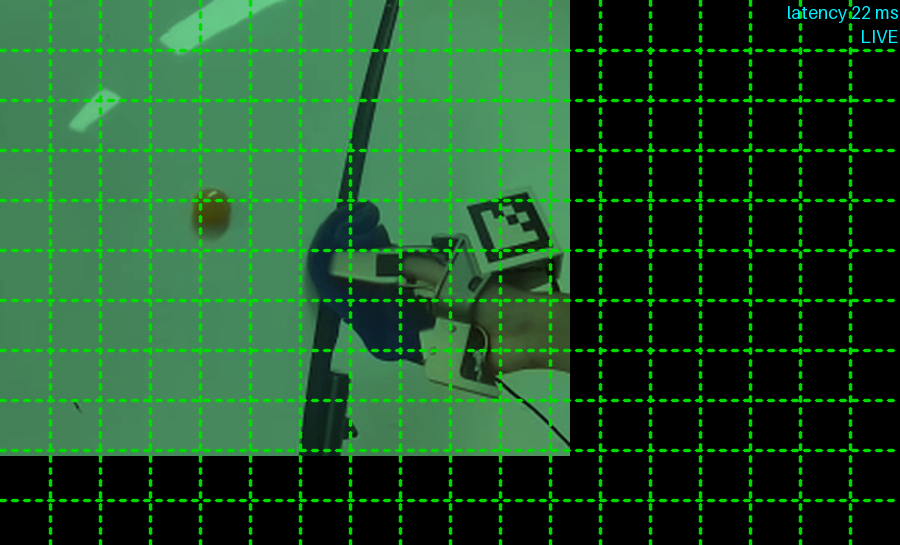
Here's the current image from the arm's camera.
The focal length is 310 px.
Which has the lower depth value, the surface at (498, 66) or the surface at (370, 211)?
The surface at (370, 211)
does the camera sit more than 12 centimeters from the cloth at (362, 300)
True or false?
True
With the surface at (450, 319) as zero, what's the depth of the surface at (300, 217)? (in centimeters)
9.8 centimeters
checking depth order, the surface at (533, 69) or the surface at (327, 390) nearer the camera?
The surface at (327, 390)
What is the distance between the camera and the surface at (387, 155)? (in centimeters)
73.1 centimeters
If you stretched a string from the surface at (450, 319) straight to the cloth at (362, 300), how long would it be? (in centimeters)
8.6 centimeters
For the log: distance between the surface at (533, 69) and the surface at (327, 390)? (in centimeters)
104.2 centimeters
